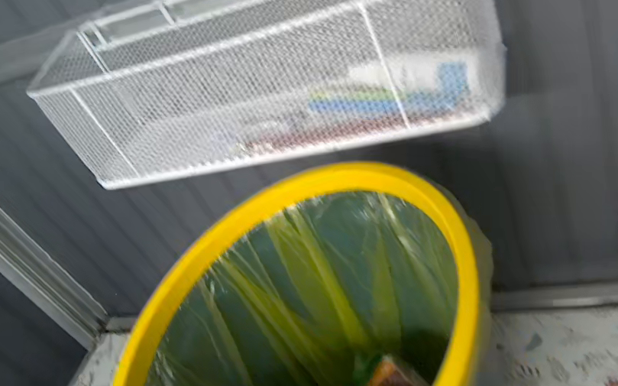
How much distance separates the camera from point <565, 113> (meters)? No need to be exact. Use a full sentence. Point <565, 113> is at a depth of 0.47 meters.
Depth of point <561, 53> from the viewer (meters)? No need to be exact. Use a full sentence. In camera coordinates, point <561, 53> has a depth of 0.43 meters.
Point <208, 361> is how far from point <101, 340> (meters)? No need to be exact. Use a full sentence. Measured point to point, point <101, 340> and point <208, 361> are 0.56 meters apart.
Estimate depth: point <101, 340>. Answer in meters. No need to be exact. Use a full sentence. The estimated depth of point <101, 340> from the camera is 0.96 meters.
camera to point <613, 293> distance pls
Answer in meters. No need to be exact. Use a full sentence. The camera sees point <613, 293> at a depth of 0.58 meters.
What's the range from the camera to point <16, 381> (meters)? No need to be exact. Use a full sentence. Point <16, 381> lies at roughly 0.93 meters from the camera.
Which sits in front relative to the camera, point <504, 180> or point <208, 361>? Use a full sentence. Comparing point <504, 180> with point <208, 361>, the nearer to the camera is point <208, 361>.
